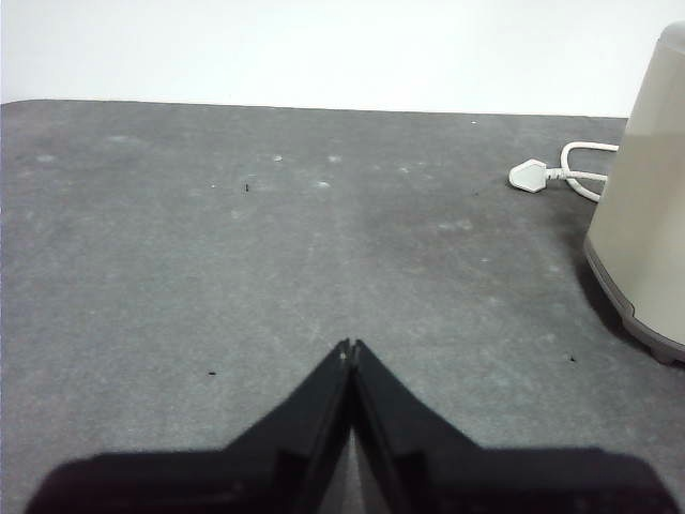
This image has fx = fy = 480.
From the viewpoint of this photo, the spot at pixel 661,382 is 0.289 metres away.
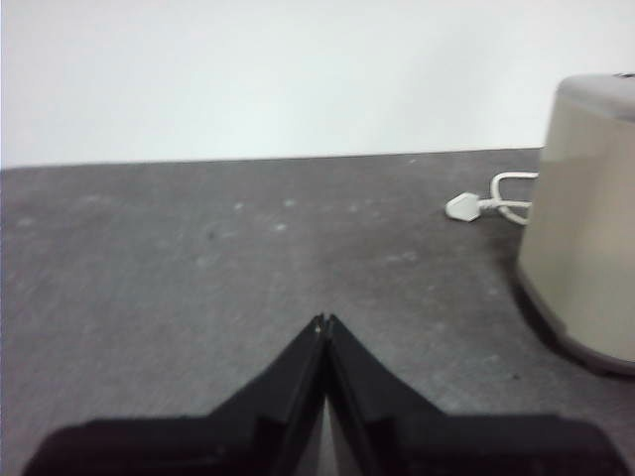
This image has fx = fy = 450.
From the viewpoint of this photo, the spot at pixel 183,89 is 0.669 metres away.
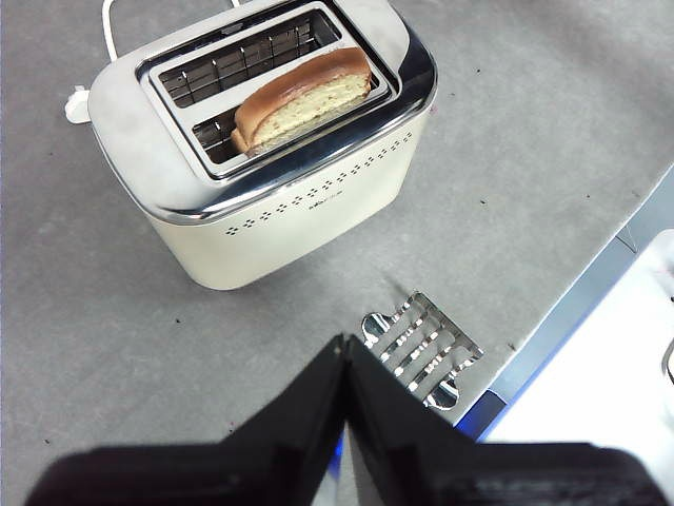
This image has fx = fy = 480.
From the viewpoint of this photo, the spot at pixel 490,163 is 0.555 metres away.
